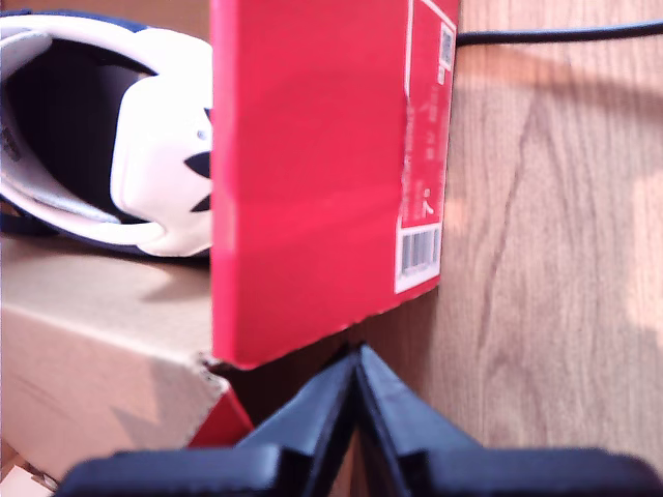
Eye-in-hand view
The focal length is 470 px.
What's the distance to pixel (x=366, y=175) from the camera position?
Options: 61 mm | 115 mm

115 mm

Of pixel (x=501, y=52) and pixel (x=342, y=244), is the latter farther from the camera?
Options: No | Yes

No

How much distance lies between pixel (x=409, y=402) and pixel (x=366, y=175), point to point?
Options: 36 mm | 24 mm | 16 mm | 54 mm

54 mm

the depth at pixel (x=535, y=92)?
Options: 235 mm | 347 mm | 159 mm | 513 mm

159 mm

